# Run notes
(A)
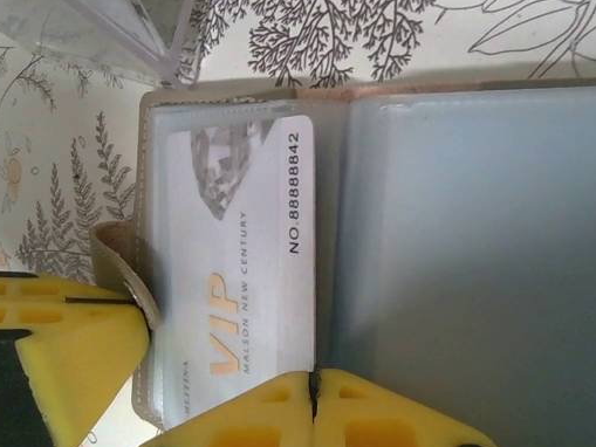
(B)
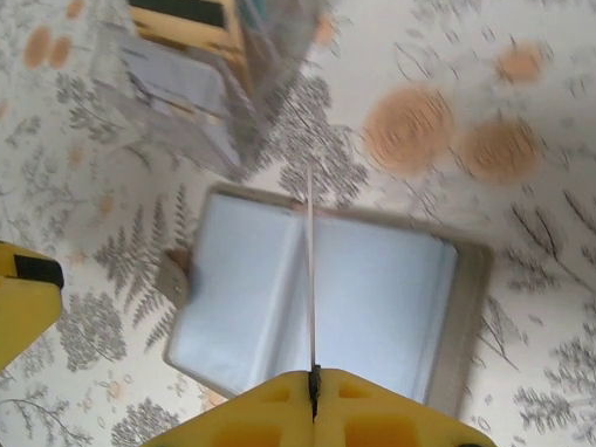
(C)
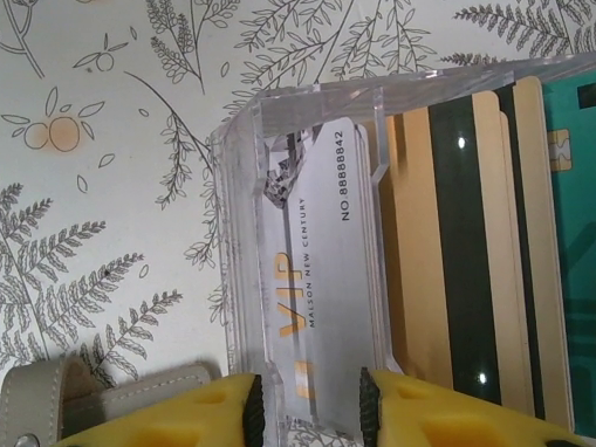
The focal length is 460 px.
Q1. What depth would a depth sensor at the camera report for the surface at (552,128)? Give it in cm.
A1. Around 11.9 cm.

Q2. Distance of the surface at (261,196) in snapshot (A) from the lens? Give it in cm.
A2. I'd estimate 10.0 cm.

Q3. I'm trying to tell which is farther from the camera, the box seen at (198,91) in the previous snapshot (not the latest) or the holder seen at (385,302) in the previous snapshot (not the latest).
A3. The box is farther.

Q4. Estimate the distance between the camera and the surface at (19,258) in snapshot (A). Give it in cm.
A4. Roughly 20.4 cm.

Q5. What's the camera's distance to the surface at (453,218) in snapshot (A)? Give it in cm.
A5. About 8.0 cm.

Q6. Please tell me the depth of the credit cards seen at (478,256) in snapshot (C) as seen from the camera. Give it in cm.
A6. Roughly 11.6 cm from the viewpoint.

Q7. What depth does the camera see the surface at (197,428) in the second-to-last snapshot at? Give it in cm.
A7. That's 6.9 cm.

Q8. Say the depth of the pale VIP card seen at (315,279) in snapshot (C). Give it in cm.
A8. Somewhere near 13.1 cm.

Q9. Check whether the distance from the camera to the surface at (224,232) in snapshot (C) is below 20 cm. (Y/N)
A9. Y

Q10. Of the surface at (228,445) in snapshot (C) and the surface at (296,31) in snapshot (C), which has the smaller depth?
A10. The surface at (228,445) in snapshot (C), by the look of it.

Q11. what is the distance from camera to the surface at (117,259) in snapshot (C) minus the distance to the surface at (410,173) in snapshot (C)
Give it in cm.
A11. About 3.9 cm further away.

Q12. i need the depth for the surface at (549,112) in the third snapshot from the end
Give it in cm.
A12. I'd say 7.0 cm.

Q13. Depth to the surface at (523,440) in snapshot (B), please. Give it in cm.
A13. 16.5 cm, roughly.

